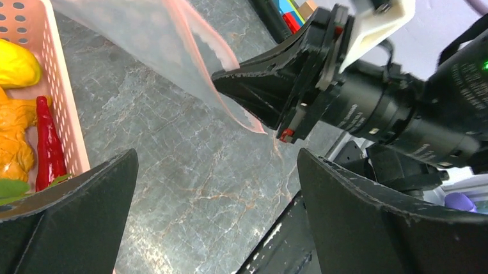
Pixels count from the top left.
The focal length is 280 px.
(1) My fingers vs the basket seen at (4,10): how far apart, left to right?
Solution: Roughly 186 millimeters to the left.
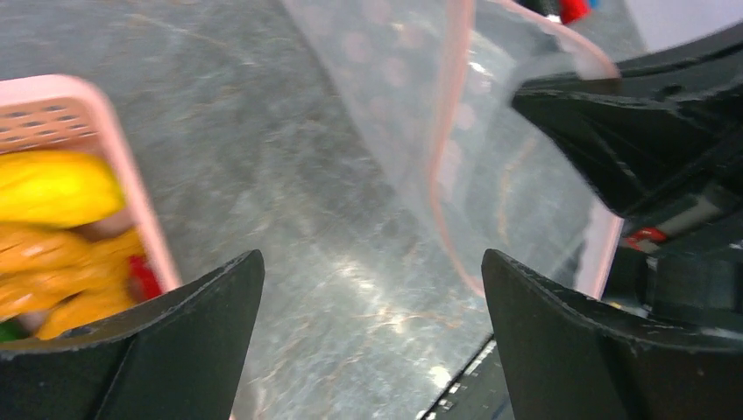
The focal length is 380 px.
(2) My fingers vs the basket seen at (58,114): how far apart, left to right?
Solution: Roughly 158 millimeters to the left.
